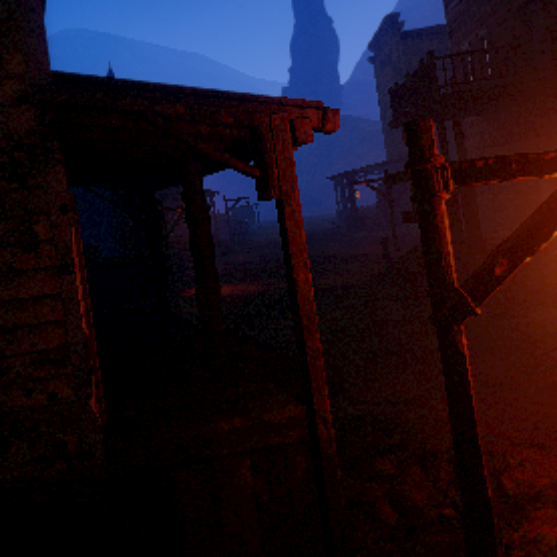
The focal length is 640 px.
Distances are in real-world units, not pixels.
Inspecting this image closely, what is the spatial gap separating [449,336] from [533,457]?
12.3ft

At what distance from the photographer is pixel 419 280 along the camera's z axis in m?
19.1

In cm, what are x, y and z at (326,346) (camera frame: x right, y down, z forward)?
(78, 122, 1299)

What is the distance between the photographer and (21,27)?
4.57 meters

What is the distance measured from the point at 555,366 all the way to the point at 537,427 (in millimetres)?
2483

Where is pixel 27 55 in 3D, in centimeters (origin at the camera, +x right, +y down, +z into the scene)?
(-195, -175, 458)

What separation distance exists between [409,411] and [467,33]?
1846cm

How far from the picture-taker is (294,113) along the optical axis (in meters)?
5.37

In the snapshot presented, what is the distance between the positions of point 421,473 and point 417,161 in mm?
2996

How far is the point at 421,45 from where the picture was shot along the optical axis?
3963cm

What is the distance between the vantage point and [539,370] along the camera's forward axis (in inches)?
411

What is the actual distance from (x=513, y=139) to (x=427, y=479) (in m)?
17.0

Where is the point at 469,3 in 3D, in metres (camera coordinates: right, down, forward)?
(6.29, -9.53, 22.86)

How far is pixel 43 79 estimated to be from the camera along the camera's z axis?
15.2 feet

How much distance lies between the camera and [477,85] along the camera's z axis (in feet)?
77.6

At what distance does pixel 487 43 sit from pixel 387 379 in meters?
15.5

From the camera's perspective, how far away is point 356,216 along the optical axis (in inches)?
1608

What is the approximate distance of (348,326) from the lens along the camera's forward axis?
14563mm
